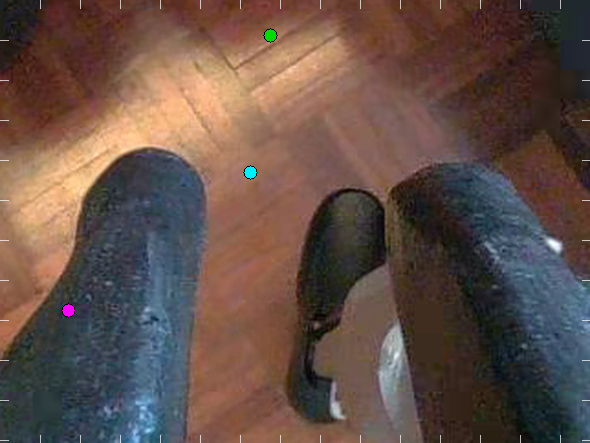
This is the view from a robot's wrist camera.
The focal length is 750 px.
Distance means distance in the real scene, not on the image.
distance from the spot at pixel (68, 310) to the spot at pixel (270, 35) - 60.2 centimetres
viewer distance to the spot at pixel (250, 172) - 64.1 centimetres
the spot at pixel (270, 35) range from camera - 64.2 centimetres
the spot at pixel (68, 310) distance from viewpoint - 6.5 centimetres
